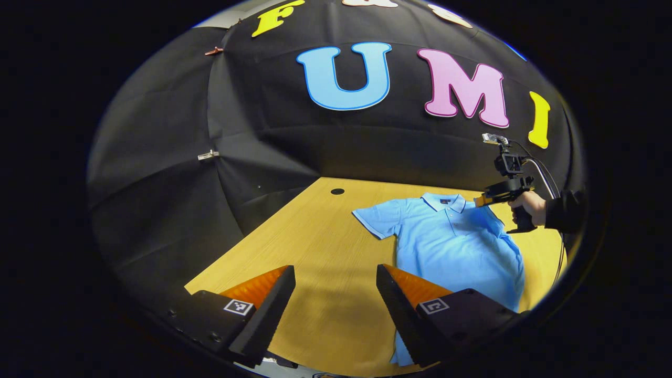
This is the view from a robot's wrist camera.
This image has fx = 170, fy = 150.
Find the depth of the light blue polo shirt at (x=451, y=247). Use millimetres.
299
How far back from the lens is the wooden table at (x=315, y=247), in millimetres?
360
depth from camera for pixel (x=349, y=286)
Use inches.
10.1
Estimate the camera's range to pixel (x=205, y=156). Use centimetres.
53.3
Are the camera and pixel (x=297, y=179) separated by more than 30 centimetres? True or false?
True.
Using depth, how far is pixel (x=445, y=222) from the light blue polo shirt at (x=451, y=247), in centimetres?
10.3
